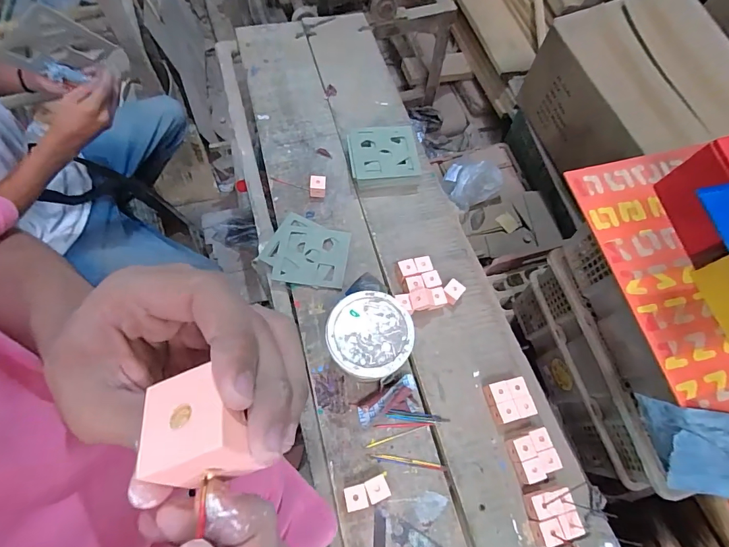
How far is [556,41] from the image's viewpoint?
1094 mm

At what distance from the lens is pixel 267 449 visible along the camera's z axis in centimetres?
12.8

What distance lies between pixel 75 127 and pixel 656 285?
37.77 inches

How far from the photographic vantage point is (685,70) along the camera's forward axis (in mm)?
1087

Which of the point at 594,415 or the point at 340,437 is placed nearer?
the point at 340,437

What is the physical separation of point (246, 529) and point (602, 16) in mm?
1419

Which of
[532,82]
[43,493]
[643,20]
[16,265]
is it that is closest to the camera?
[43,493]

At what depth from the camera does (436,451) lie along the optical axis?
25.10 inches

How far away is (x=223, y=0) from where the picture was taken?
6.785ft

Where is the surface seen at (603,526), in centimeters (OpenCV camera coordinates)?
(37.6, 39.7, 62.4)

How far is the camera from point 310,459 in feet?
2.126

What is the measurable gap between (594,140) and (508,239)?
37.0cm

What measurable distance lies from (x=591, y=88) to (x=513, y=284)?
1.838 feet

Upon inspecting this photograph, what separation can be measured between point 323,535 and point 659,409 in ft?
1.702

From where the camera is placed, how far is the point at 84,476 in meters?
0.222

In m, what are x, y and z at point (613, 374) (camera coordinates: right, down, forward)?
(0.476, 0.194, 0.760)

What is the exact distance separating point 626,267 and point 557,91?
74.0cm

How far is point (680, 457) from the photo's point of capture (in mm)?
568

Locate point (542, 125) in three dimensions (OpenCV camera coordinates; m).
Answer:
(0.563, -0.467, 1.253)

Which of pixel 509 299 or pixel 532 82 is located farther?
pixel 532 82

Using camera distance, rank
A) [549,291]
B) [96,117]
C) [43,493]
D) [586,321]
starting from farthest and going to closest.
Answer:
[549,291] > [586,321] > [96,117] > [43,493]

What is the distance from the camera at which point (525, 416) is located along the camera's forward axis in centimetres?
64.0
